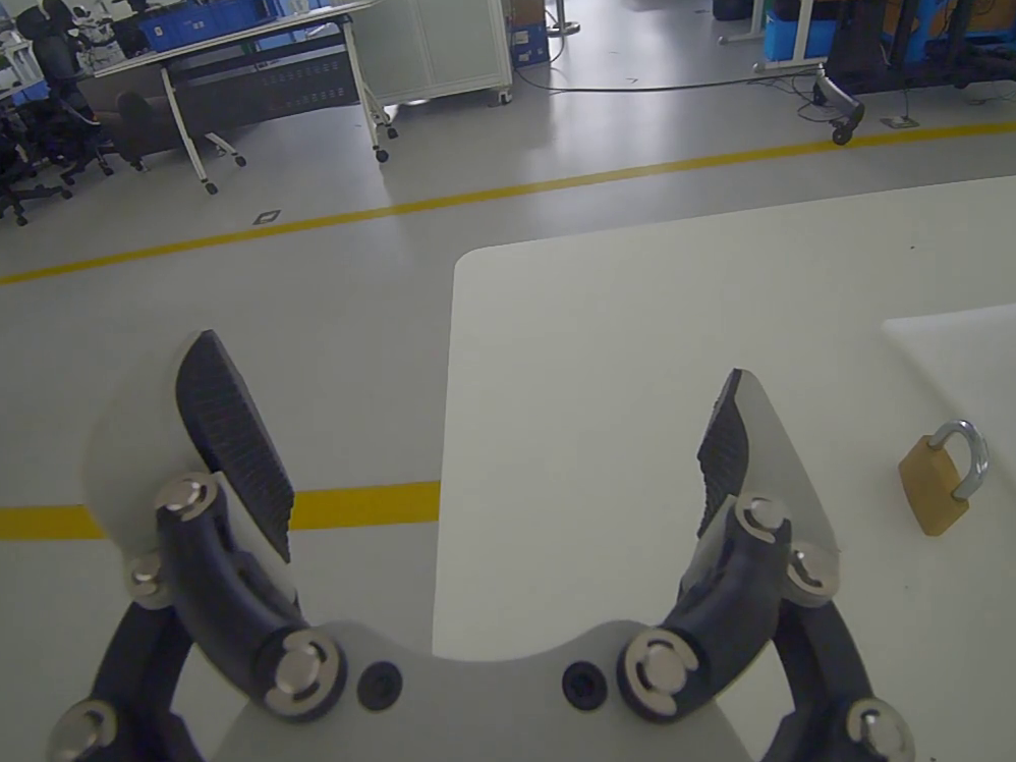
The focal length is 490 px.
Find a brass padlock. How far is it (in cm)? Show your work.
Pixel: (930, 478)
Edges: (915, 445), (967, 498)
Size in pixels = √((967 - 915)² + (498 - 445)²) = 74 px
Real size ≈ 3.7 cm
Distance = focal length · real size / size in pixels = 490 · 3.7 / 74 = 24.5 cm
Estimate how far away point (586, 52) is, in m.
3.19
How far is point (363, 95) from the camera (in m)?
2.43
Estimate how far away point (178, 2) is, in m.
2.81
